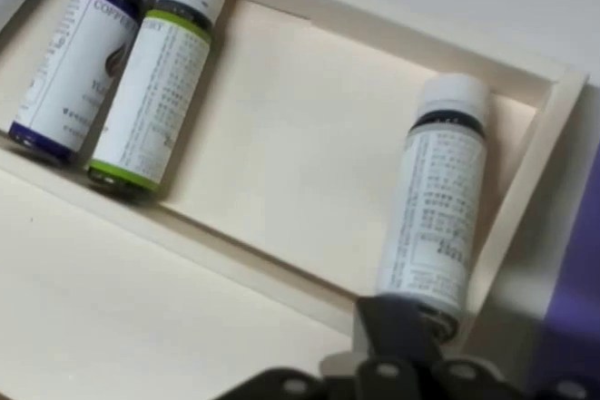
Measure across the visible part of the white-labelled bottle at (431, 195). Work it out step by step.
Real size: about 2.3 cm
Opposite edges: (398, 189), (479, 205)
Size in the image = sqrt((479 - 398)^2 + (205 - 189)^2) = 83 px
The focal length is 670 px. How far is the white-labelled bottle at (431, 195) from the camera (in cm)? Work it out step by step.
Depth = focal length * real size / size in the image = 670 * 2.3 / 83 = 18.6 cm
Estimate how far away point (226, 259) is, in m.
0.205
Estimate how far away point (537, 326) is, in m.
0.207
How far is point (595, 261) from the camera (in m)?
0.205
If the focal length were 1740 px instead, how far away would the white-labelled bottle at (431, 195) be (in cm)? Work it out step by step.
Depth = focal length * real size / size in the image = 1740 * 2.3 / 83 = 48.2 cm
